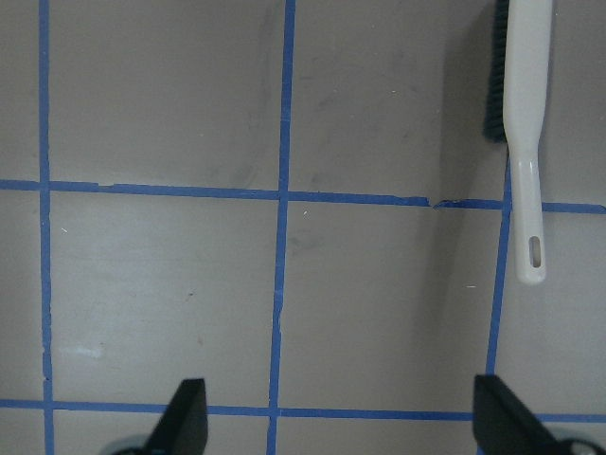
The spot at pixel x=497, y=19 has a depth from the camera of 44 centimeters.
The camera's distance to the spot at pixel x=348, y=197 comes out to 46 centimeters.
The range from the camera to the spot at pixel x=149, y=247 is 46 centimeters.
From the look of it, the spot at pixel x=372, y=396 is 49 centimeters from the camera.
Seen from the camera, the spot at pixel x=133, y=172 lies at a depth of 45 centimeters.
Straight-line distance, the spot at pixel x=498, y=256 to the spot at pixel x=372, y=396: 21 centimeters.
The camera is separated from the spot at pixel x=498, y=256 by 47 centimeters.
